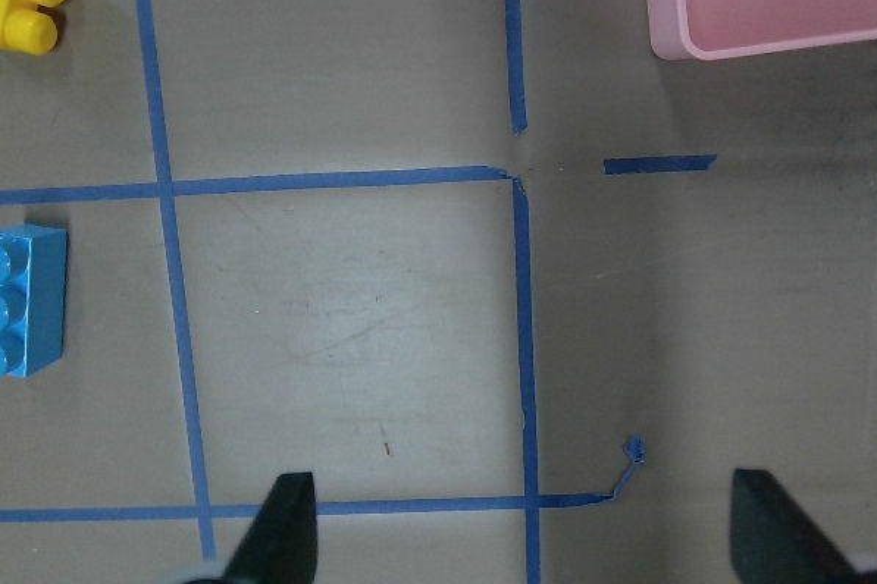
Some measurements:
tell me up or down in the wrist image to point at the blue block up
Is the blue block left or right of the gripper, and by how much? left 29.7 centimetres
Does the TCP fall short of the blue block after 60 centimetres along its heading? no
